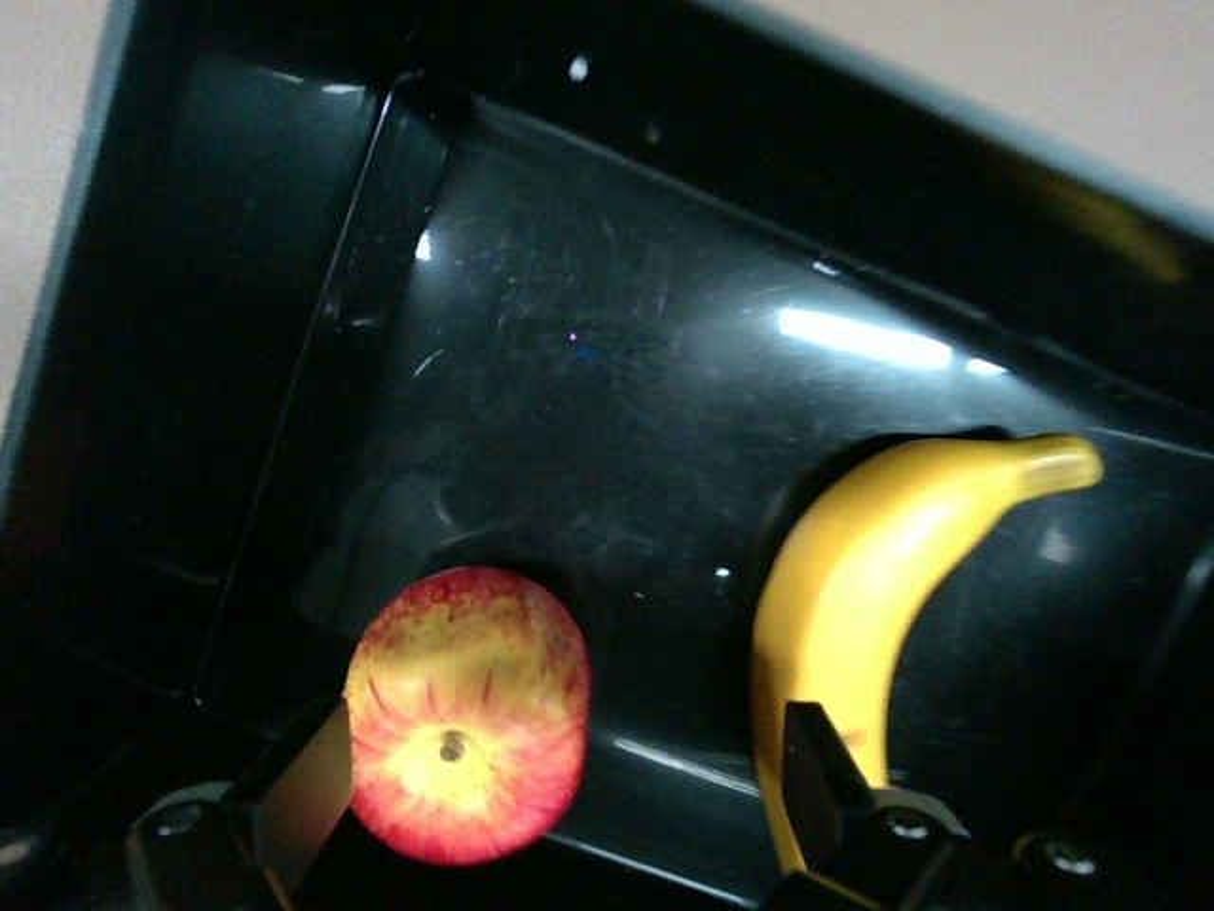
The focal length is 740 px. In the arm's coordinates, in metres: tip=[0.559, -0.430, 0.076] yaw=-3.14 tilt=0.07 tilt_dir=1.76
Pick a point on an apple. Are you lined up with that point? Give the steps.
Apple: pixel (469, 672)
Going straight down, the gripper lands at: (571, 696)
Error right in the image ≈ -0.024 m
Error up in the image ≈ 0.009 m
Image right, in the arm's axes = (cos(yaw), sin(yaw)) = (cos(-3.14), sin(-3.14)) = (-1.000, -0.002)
Image up, in the arm's axes = (-sin(yaw), cos(yaw)) = (0.002, -1.000)
Move = error right × image right + error up × image up = -0.024 × (-1.000, -0.002) + 0.009 × (0.002, -1.000) = (0.024, -0.009) m
Target = tip + move = (0.559, -0.430) + (0.024, -0.009) = (0.583, -0.439) m
Distance to move = √(0.024² + (-0.009)²) = 0.026 m
Lined up (within 0.02 m)? 0.026 ≥ 0.02, so no
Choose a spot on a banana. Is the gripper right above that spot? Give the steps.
Banana: pixel (875, 545)
Going straight down, the gripper lands at: (571, 696)
Error right in the image ≈ 0.083 m
Error up in the image ≈ 0.032 m
Image right, in the arm's axes = (cos(yaw), sin(yaw)) = (cos(-3.14), sin(-3.14)) = (-1.000, -0.002)
Image up, in the arm's axes = (-sin(yaw), cos(yaw)) = (0.002, -1.000)
Move = error right × image right + error up × image up = 0.083 × (-1.000, -0.002) + 0.032 × (0.002, -1.000) = (-0.083, -0.032) m
Target = tip + move = (0.559, -0.430) + (-0.083, -0.032) = (0.476, -0.462) m
Distance to move = √((-0.083)² + (-0.032)²) = 0.089 m
Lined up (within 0.02 m)? 0.089 ≥ 0.02, so no
